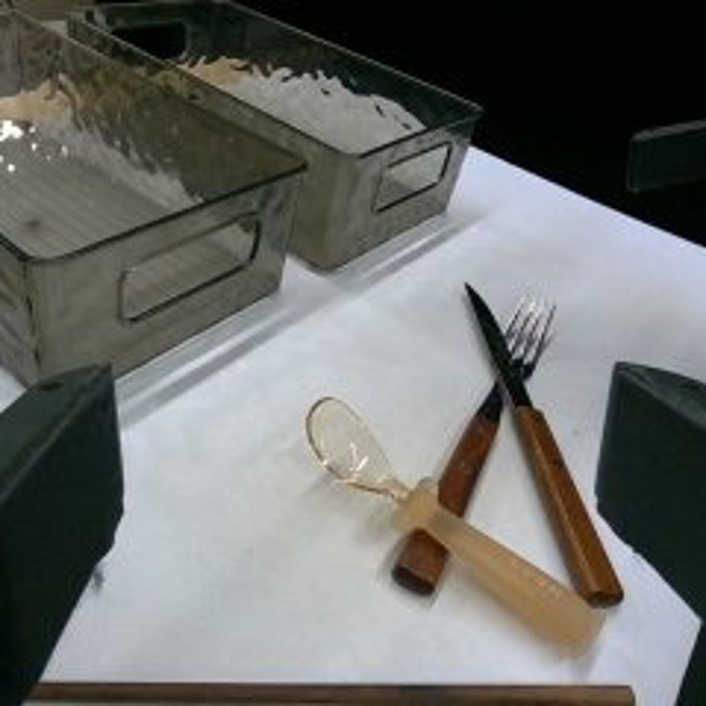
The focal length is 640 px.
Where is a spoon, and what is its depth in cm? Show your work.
Position in the image: (542, 601)
Edges: (309, 416), (589, 645)
Size in pixels = √((589 − 309)² + (645 − 416)²) = 362 px
Real size ≈ 14.1 cm
Depth = focal length × real size ÷ size in pixels = 640 × 14.1 ÷ 362 = 24.9 cm
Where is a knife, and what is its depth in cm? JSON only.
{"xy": [595, 580], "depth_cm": 23.9}
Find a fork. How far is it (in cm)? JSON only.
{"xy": [419, 569], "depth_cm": 23.2}
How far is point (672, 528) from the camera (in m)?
0.08
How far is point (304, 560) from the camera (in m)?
0.24
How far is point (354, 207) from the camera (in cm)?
35.9
